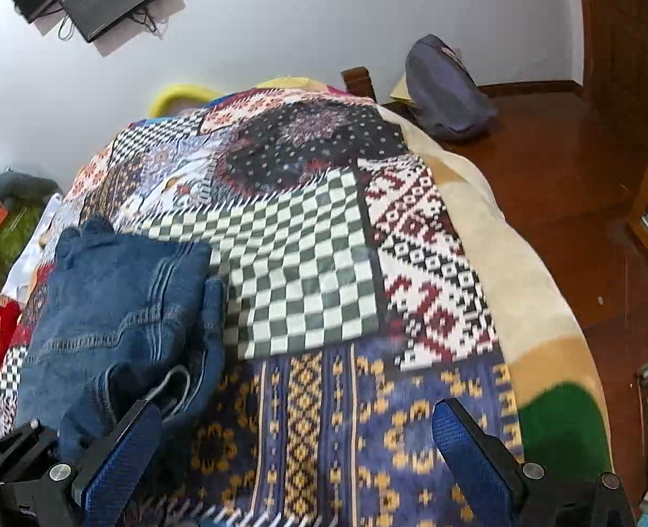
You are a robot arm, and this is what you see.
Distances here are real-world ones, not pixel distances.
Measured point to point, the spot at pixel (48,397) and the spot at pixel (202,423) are 145 millimetres apart.
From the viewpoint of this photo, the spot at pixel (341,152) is 375 millimetres away.
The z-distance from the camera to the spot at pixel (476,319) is 194 millimetres.
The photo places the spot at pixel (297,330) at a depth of 247 millimetres.
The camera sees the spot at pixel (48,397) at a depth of 185 millimetres.
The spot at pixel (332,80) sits 1347 millimetres from the camera.
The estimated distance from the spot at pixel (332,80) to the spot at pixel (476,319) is 1454 millimetres.
